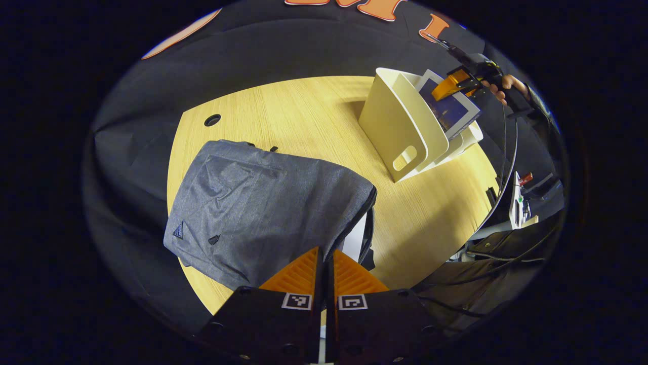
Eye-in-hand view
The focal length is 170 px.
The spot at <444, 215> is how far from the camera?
Approx. 35.0 cm
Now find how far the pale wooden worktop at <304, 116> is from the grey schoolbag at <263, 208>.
Approx. 30.0 cm
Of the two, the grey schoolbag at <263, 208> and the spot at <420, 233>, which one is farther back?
The spot at <420, 233>
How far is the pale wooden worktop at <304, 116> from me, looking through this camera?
Approx. 40.6 cm
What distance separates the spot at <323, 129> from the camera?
Approx. 39.7 cm
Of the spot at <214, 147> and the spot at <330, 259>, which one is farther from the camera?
The spot at <214, 147>
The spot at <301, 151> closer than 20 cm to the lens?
No
